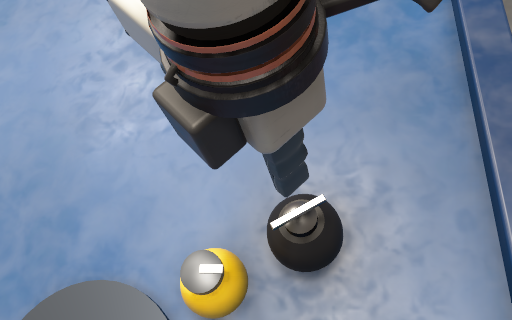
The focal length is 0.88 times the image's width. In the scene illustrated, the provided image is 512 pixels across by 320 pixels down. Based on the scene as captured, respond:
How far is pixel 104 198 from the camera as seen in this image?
20.79 inches

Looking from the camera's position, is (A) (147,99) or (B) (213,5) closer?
(B) (213,5)

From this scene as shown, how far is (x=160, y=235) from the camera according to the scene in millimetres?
491

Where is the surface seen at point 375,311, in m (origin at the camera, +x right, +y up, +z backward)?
(0.109, -0.138, -0.412)

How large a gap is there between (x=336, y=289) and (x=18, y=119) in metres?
0.476

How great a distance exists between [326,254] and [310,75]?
279 millimetres

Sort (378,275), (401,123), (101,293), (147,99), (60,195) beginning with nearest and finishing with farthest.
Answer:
(378,275) → (101,293) → (401,123) → (60,195) → (147,99)

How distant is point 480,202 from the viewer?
44.0cm

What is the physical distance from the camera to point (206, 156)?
0.196m

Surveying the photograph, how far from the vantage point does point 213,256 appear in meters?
0.416

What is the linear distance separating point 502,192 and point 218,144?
33.3 cm

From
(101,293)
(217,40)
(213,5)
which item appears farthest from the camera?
(101,293)

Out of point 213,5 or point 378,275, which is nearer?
point 213,5

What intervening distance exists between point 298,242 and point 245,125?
0.805 feet

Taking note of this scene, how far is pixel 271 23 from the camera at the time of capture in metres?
0.155

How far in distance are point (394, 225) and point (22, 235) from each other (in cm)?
41.7

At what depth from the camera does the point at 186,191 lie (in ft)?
1.676

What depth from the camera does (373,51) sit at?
55.2cm

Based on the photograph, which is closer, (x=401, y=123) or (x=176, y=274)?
(x=176, y=274)

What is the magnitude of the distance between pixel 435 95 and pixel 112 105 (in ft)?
1.311

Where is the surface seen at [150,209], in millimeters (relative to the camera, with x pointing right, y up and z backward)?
(-119, -56, -509)

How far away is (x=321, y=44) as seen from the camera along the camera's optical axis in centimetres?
17.2

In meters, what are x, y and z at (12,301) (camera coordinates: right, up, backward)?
(-0.263, -0.153, -0.489)
